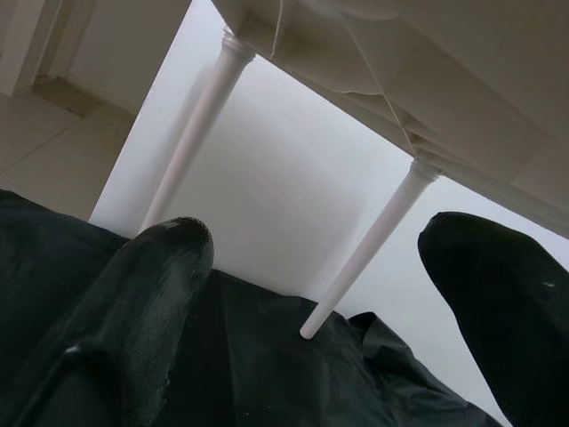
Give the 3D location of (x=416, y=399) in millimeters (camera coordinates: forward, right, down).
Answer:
(691, 248, 362)

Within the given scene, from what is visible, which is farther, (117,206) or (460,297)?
(117,206)

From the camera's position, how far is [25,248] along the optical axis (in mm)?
482

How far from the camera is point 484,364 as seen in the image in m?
0.076

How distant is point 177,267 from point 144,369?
0.064ft

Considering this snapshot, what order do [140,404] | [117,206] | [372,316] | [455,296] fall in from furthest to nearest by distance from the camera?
[372,316] > [117,206] > [455,296] > [140,404]

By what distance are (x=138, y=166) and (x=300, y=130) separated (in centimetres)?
25.0

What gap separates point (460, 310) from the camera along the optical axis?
8.5cm

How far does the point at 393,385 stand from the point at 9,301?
2.083 ft

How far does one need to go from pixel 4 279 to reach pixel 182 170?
0.247m

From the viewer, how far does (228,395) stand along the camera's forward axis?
469 millimetres

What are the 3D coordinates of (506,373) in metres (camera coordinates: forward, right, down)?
(0.069, 0.042, 0.031)

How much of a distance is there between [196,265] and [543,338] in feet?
0.229

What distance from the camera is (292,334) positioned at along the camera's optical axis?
684 millimetres

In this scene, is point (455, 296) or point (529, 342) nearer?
point (529, 342)

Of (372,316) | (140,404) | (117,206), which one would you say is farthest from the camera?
(372,316)

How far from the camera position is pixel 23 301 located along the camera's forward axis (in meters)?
0.411

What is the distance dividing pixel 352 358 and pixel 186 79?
56.6 cm

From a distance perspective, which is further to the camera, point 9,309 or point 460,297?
point 9,309

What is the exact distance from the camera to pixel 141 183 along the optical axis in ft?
1.780

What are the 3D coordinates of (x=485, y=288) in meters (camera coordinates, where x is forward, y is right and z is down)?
(0.075, 0.041, 0.016)

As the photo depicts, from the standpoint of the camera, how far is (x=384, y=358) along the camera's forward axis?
2.437 ft

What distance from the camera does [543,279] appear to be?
6.3 centimetres
